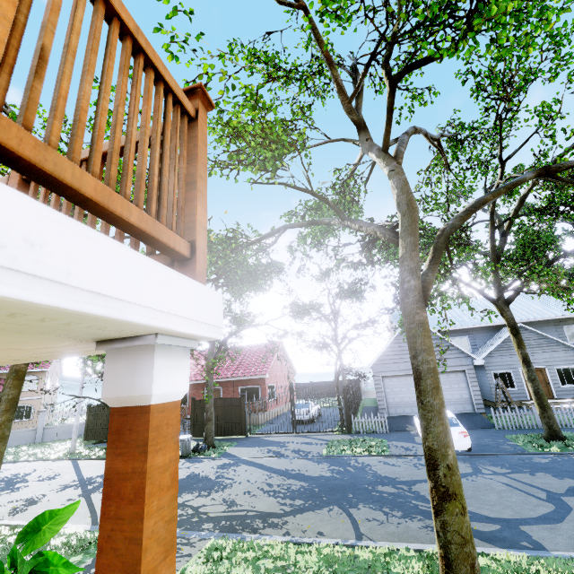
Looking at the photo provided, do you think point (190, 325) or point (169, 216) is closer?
point (190, 325)

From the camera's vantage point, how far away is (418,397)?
516 cm

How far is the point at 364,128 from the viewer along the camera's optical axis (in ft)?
25.8

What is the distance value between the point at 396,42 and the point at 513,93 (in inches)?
269

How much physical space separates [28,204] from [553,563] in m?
8.63

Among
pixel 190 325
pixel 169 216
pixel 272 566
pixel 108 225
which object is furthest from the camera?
pixel 272 566

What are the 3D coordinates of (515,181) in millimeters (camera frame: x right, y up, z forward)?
(4815, 2223, 6055)

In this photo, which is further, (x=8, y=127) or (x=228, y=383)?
(x=228, y=383)

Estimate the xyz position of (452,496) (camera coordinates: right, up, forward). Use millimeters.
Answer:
(2673, -3383, 4637)

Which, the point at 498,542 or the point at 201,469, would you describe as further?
the point at 201,469

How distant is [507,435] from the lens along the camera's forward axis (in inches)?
545

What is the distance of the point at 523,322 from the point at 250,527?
26754 mm

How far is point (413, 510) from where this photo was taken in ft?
24.9

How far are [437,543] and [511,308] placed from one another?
28.5m

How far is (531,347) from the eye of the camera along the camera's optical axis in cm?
2130

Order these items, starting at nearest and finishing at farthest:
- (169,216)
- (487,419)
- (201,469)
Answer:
(169,216)
(201,469)
(487,419)

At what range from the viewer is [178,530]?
300 inches

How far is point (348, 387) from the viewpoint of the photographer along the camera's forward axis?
20.3 metres

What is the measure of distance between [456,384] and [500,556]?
13849 millimetres

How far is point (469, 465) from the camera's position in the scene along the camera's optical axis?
10539 millimetres

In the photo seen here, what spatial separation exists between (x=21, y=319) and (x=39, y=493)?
16.2 metres

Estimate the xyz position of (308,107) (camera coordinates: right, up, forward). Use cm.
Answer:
(81, 659, 1052)

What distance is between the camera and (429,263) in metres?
5.93
